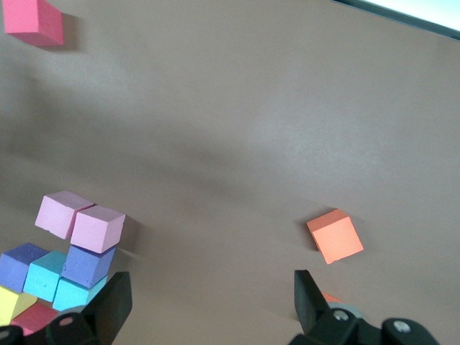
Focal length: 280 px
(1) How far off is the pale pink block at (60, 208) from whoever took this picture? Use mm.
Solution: Maybe 482 mm.
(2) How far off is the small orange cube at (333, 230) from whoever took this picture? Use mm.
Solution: Maybe 439 mm.
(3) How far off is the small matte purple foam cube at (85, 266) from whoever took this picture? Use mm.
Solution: Maybe 492 mm.
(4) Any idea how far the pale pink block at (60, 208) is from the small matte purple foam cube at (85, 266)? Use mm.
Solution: That's roughly 112 mm.
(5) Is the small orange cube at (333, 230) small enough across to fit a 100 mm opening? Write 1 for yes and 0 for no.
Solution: 1
